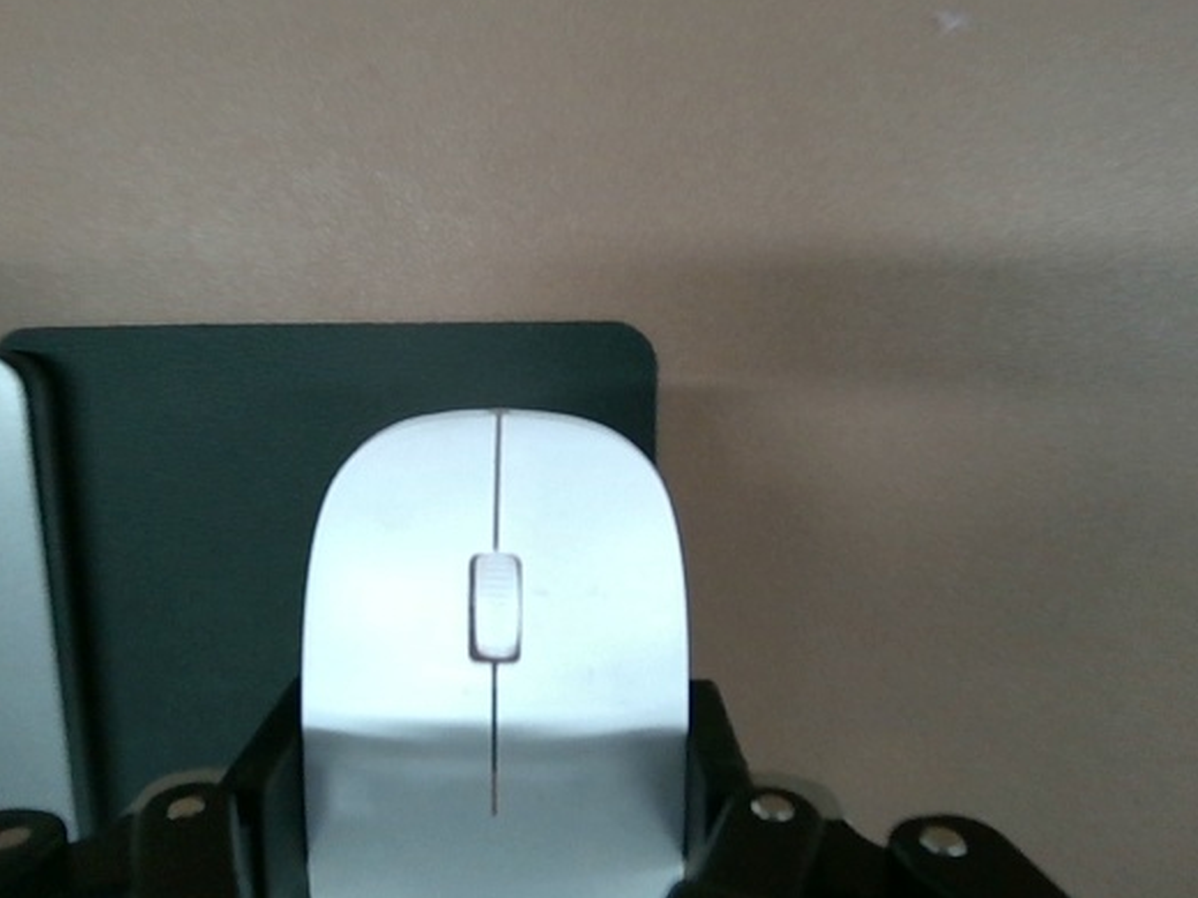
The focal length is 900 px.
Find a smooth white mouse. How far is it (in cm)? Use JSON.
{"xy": [496, 659], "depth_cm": 12.8}
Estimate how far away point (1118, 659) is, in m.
0.213
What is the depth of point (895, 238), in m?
0.200
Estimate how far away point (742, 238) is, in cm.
20.2
